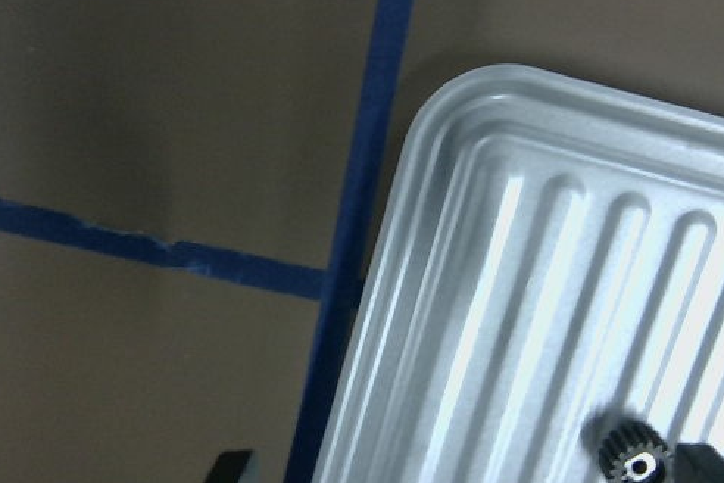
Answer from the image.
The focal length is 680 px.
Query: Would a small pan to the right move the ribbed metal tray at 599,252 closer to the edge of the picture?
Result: no
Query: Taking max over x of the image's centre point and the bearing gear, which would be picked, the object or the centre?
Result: the object
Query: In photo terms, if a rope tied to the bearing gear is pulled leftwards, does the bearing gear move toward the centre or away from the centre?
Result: toward the centre
